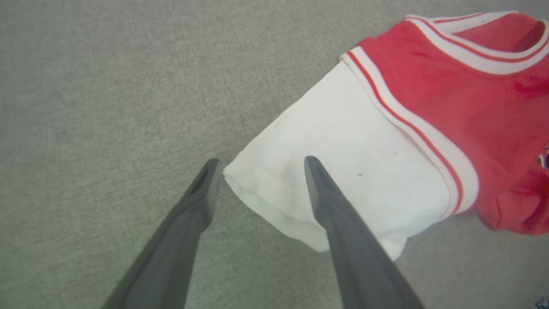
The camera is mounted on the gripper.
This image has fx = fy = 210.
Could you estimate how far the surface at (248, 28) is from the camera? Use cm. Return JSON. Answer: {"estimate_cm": 16.4}
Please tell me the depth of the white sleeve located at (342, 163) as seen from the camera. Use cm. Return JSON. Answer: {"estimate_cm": 14.3}
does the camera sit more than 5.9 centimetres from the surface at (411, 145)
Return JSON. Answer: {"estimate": true}
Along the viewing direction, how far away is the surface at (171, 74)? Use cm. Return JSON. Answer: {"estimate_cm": 14.5}
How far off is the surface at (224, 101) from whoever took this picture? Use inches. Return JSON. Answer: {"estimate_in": 5.7}
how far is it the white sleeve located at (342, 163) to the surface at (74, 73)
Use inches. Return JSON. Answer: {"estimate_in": 7.7}
